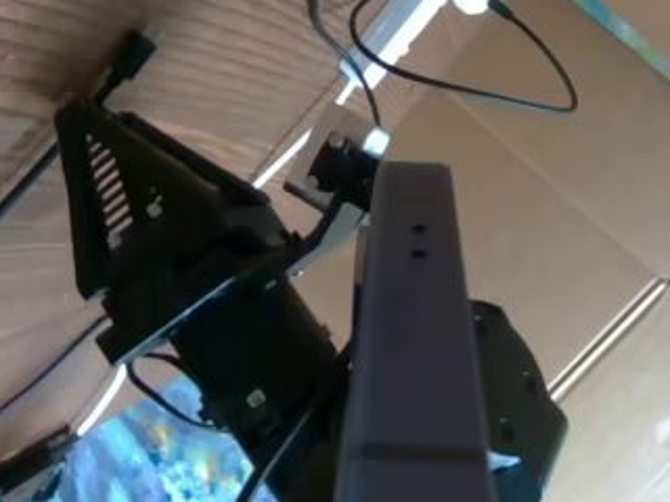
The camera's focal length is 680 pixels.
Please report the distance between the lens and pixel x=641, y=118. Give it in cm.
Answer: Around 95.3 cm
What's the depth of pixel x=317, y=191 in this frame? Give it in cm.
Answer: Around 26.6 cm
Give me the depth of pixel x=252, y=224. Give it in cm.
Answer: Around 27.8 cm
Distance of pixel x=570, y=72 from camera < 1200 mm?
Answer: Yes
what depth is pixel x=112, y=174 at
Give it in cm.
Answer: Around 27.7 cm
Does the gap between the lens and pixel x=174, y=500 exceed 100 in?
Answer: No
